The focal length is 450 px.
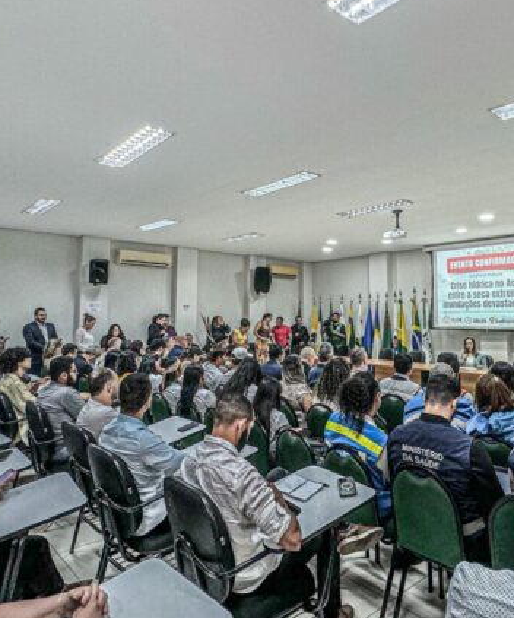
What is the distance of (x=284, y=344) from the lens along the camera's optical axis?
36.5ft

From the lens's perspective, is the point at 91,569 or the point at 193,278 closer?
the point at 91,569

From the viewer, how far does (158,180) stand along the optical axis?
5.39 m

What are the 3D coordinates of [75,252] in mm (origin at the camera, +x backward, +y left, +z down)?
(-9667, 3763, -1221)

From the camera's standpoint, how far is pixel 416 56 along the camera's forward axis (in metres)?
2.56

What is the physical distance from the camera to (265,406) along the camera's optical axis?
11.9 feet

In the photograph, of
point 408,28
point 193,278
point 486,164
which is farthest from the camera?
point 193,278

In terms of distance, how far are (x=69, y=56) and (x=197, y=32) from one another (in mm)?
882

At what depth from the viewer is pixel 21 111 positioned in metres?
3.60

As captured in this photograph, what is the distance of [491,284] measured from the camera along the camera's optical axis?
874cm

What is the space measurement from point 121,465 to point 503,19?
3.01m

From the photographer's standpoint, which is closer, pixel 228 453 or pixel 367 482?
pixel 228 453

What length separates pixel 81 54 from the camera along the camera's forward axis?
276cm

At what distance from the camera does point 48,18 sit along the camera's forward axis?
7.93 ft

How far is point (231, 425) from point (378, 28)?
2.22 metres

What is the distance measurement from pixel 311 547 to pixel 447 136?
346 cm

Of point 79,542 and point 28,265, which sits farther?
point 28,265

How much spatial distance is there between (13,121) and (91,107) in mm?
795

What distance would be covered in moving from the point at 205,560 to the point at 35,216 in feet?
23.5

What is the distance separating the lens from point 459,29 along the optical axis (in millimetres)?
2279

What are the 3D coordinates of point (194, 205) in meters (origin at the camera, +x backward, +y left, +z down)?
(-6.65, 0.90, -1.55)

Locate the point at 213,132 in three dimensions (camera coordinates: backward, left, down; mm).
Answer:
(-3894, 373, -1564)

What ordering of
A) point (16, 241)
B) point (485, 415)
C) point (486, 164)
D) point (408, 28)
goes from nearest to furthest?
1. point (408, 28)
2. point (485, 415)
3. point (486, 164)
4. point (16, 241)
